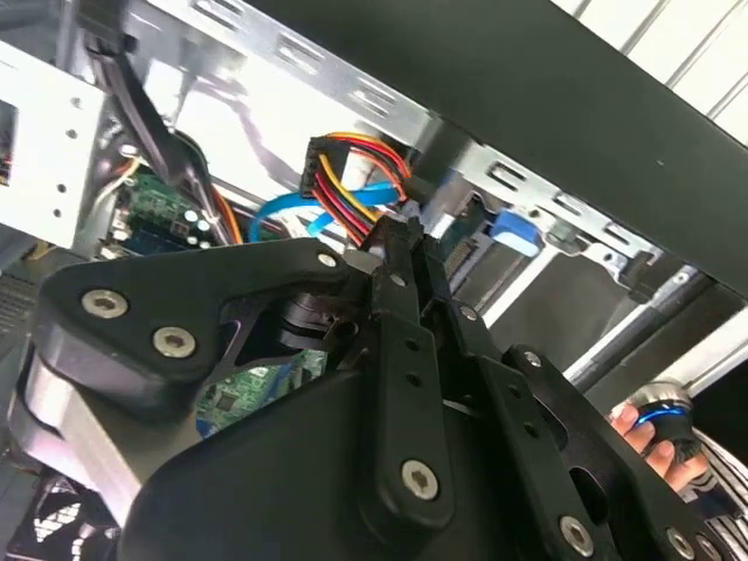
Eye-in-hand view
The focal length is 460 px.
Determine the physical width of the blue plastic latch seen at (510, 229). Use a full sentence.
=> The blue plastic latch seen at (510, 229) is roughly 0.011 m across.
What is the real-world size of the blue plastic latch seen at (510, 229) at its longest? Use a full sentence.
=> Lengthwise, the blue plastic latch seen at (510, 229) comes in at around 0.016 m.
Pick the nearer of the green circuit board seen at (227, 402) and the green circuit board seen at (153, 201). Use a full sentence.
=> Comparing the green circuit board seen at (227, 402) and the green circuit board seen at (153, 201), the smaller distance from the camera belongs to the green circuit board seen at (153, 201).
